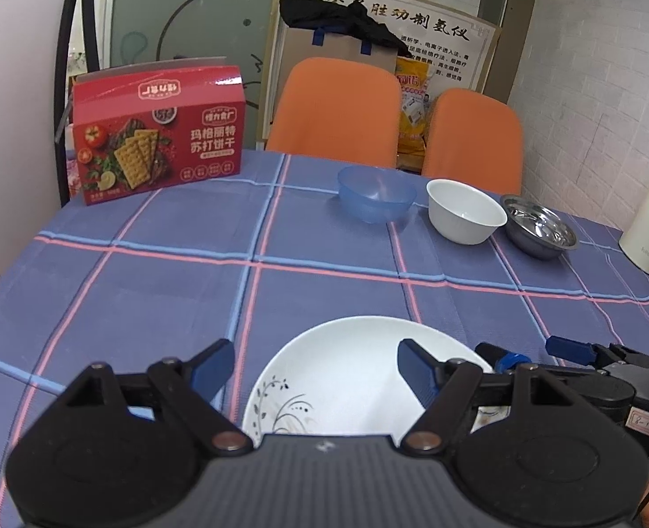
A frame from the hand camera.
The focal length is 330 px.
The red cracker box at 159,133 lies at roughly 13.4 in from the camera.
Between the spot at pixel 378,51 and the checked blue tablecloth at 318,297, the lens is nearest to the checked blue tablecloth at 318,297.
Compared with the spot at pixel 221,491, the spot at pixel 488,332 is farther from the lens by 9.3 in.
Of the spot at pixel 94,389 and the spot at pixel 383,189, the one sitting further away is the spot at pixel 383,189.
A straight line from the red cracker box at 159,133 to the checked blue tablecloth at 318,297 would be 10.8 in long.
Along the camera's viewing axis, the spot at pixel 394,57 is 39.6 in out.
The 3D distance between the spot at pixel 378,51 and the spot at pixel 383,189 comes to 34.3 in.
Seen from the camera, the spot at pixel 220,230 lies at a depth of 13.3 in.
